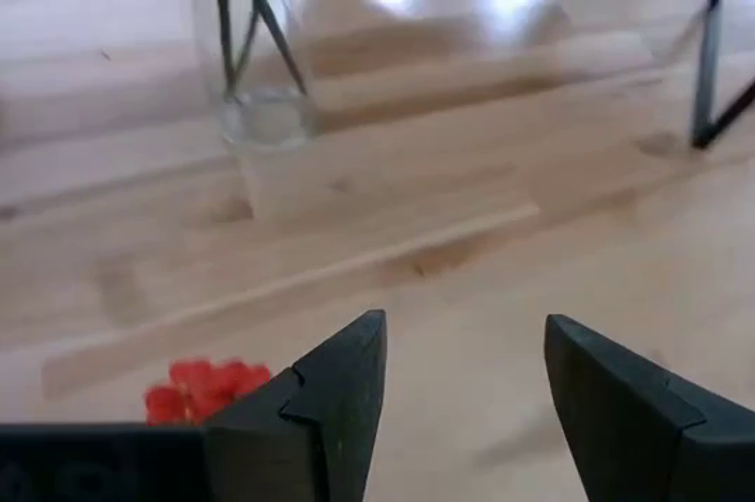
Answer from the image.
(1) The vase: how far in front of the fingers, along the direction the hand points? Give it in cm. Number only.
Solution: 21
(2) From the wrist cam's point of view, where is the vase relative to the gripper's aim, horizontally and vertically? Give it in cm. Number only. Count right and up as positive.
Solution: [-12, 7]
